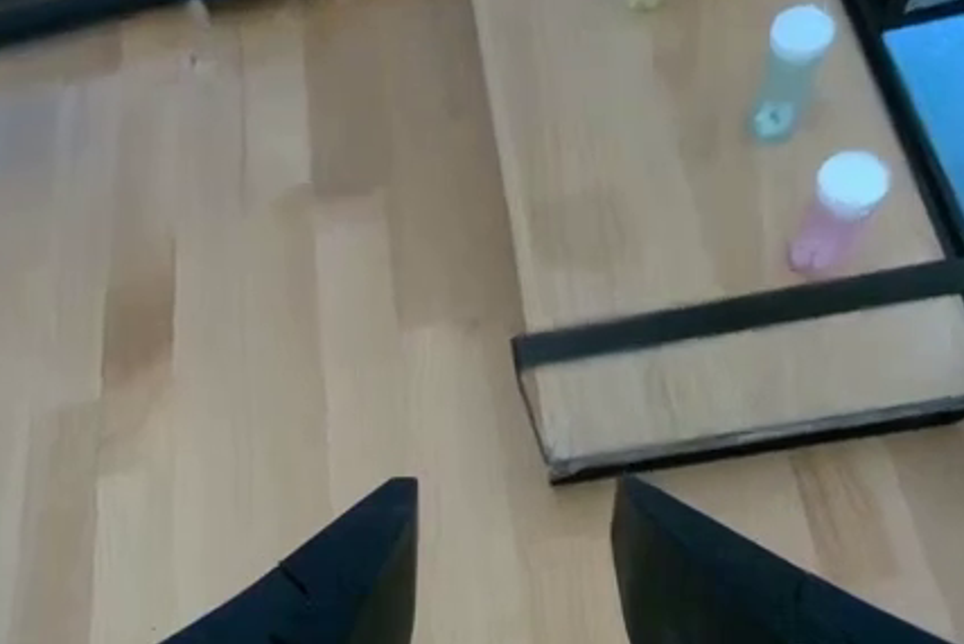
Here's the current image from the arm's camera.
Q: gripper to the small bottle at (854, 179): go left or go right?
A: Pretty sure it's right.
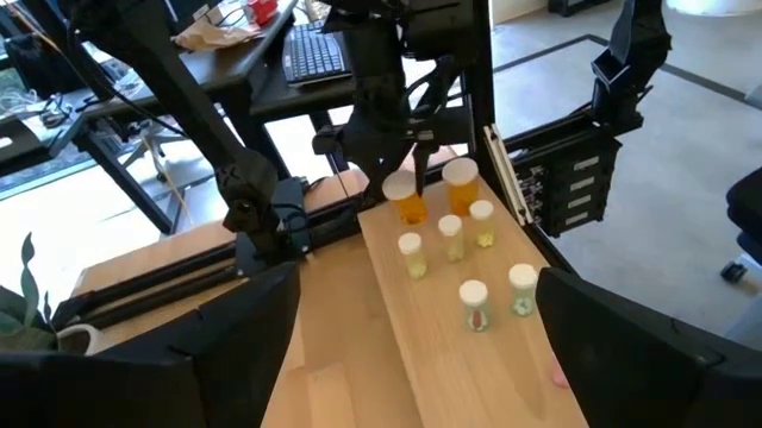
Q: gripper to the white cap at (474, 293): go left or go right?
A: Pretty sure it's right.
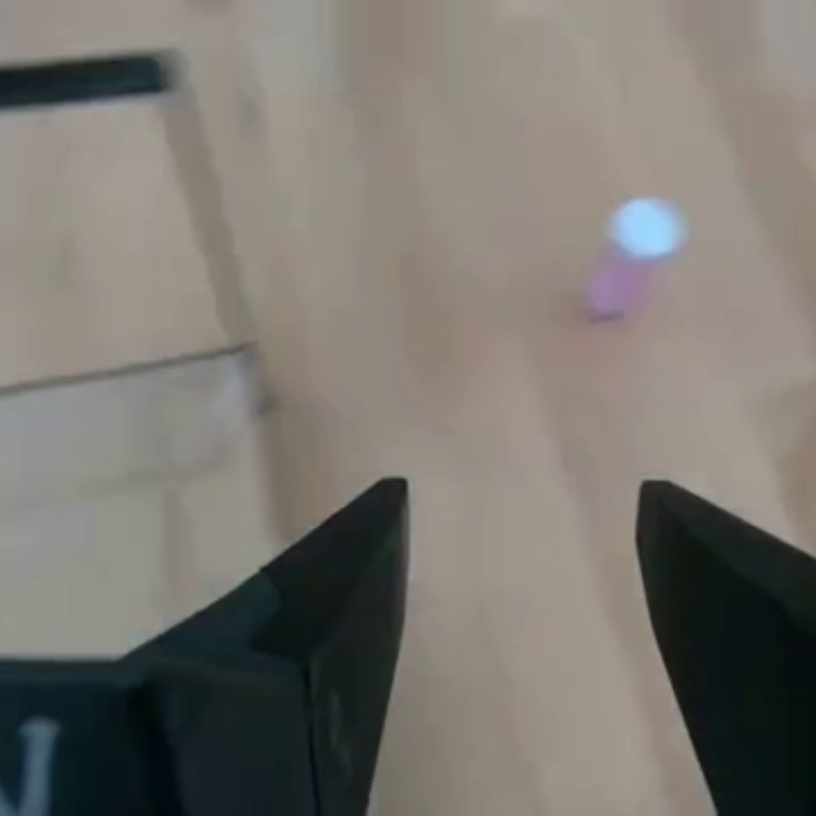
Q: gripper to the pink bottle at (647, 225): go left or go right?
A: Pretty sure it's right.
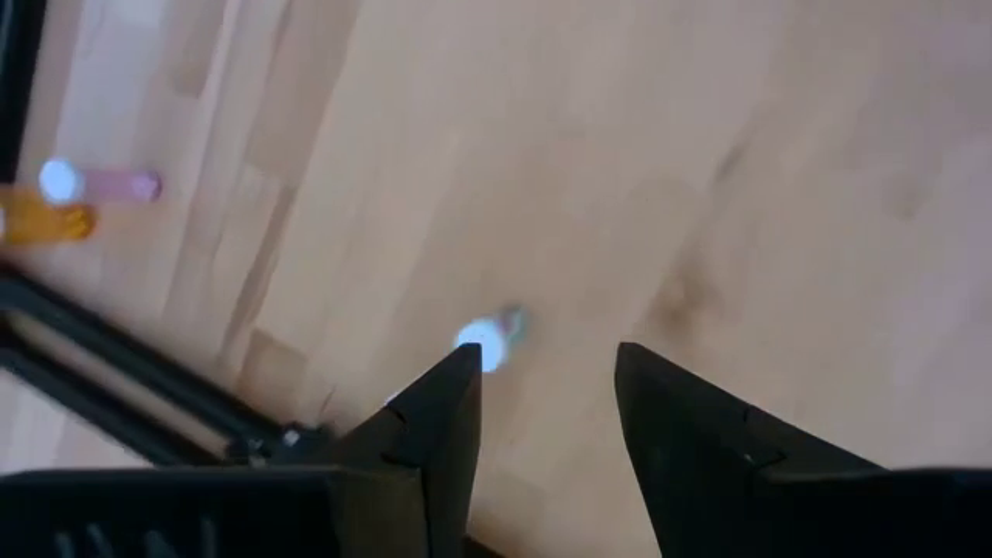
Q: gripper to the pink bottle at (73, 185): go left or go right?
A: Pretty sure it's left.
